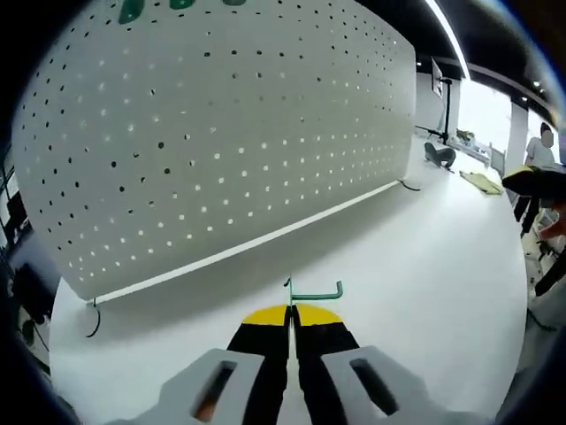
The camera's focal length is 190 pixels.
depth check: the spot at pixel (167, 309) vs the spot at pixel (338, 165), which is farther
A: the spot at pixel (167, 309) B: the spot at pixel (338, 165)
B
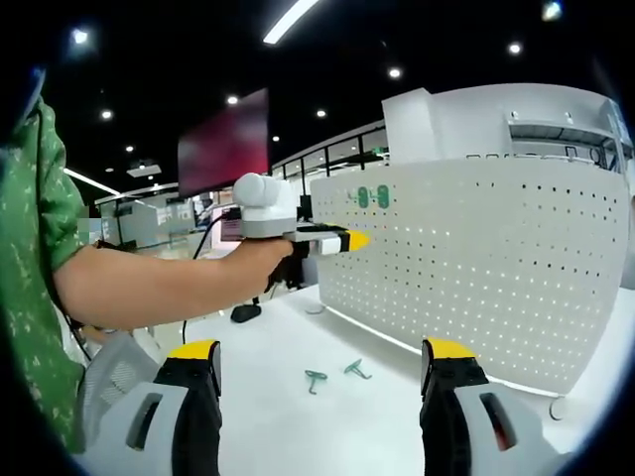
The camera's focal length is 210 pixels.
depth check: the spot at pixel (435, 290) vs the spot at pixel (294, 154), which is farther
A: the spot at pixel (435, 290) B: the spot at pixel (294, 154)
B
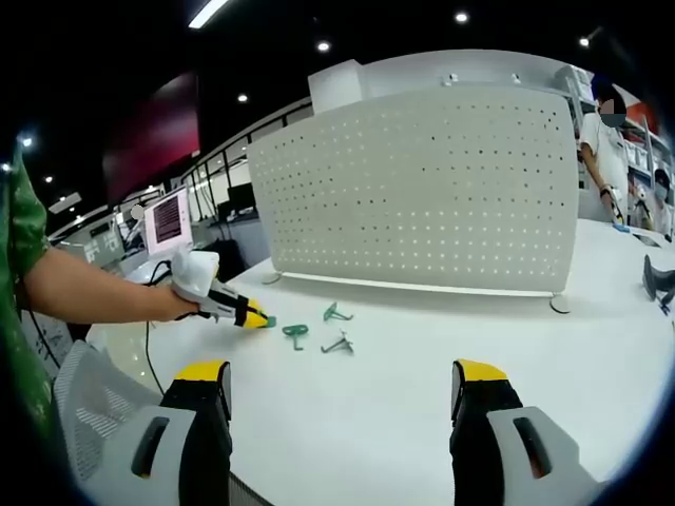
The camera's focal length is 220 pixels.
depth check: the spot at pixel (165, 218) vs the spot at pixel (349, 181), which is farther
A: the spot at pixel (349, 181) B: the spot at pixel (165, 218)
B
